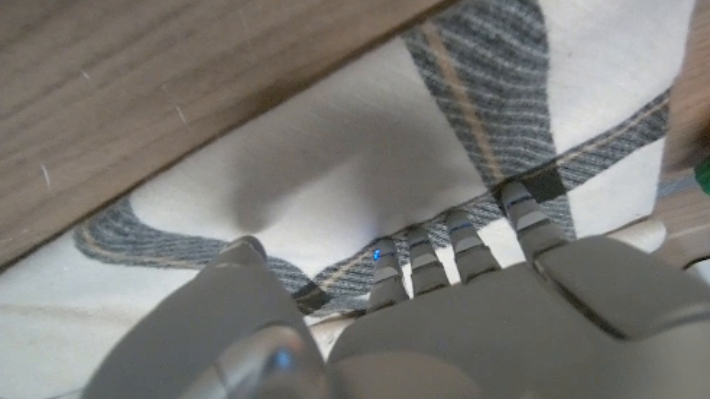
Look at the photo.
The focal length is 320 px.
What's farther from the viewpoint: the spot at pixel (470,106) or the spot at pixel (600,142)? Tell me briefly. The spot at pixel (600,142) is further away.
The spot at pixel (502,117): more than 6.1 cm from the lens or not? Reply YES or NO. YES
Estimate how far from the lens the spot at pixel (632,109) is. I need it in cm. Tell me briefly. About 13.3 cm from the camera.
Tell me the distance from the viewpoint to the spot at pixel (417,116). I need it in cm. Tell me briefly. Looks like 12.5 cm.
What depth does the camera see the spot at pixel (187,127) at, in cm? Tell me briefly. 11.9 cm from the camera.
